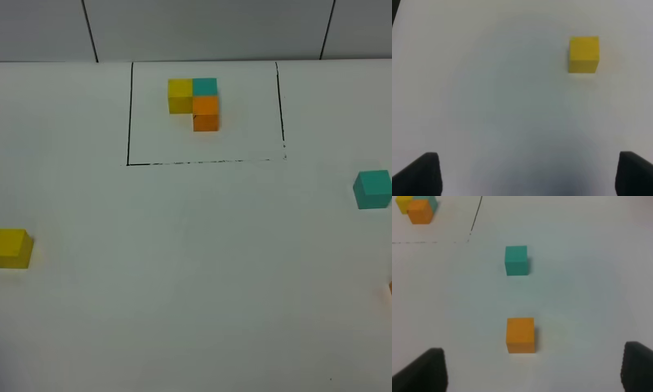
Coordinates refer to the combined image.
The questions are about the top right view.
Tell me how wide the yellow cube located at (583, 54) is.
4.1 centimeters

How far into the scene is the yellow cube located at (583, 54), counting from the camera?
35.2 centimeters

